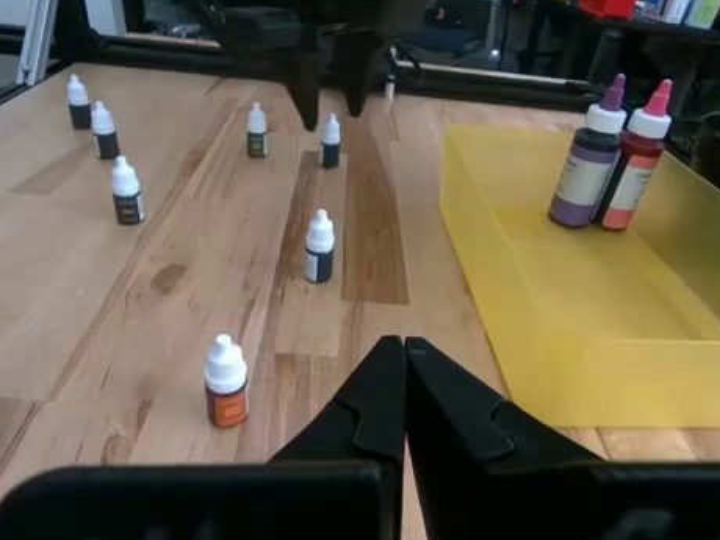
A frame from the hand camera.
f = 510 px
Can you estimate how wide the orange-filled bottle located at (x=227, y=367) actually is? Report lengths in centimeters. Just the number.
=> 1.8
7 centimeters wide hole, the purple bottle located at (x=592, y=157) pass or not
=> Yes.
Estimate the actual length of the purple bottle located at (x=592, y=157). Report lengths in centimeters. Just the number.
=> 12.4
